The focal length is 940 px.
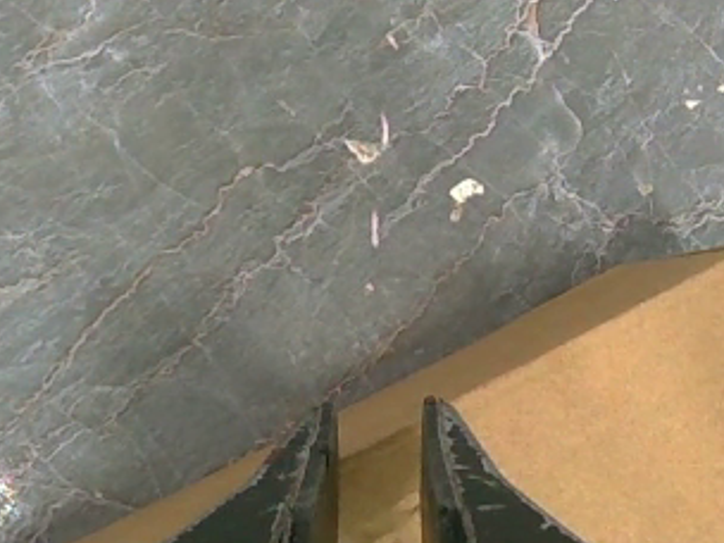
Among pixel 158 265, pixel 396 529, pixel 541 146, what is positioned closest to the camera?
pixel 396 529

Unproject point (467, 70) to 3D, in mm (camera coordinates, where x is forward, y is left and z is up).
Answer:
(217, -25, 46)

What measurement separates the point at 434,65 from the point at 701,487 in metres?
0.109

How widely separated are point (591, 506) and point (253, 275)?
86 mm

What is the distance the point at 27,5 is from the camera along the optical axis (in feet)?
0.643

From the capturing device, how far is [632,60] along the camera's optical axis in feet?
0.746

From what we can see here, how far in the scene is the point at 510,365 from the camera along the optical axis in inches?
6.50

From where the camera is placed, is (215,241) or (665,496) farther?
(215,241)

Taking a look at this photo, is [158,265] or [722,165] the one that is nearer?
[158,265]

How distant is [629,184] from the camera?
0.224m

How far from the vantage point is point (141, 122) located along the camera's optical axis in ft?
0.653

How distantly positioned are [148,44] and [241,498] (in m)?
0.126

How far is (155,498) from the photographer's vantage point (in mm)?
193

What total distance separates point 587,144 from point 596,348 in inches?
2.99

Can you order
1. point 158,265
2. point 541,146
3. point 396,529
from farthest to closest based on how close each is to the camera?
point 541,146, point 158,265, point 396,529

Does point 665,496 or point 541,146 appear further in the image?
point 541,146

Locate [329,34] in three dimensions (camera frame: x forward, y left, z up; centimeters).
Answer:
(21.0, 0.7, 5.3)

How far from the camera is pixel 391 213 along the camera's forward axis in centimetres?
21.0

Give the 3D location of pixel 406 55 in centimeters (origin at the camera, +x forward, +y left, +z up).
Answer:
(21.4, -1.0, 4.9)

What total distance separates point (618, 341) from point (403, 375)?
0.058 meters

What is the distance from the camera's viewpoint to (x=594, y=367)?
16.1 centimetres

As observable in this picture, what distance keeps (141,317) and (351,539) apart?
0.236ft

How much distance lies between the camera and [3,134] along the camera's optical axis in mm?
193
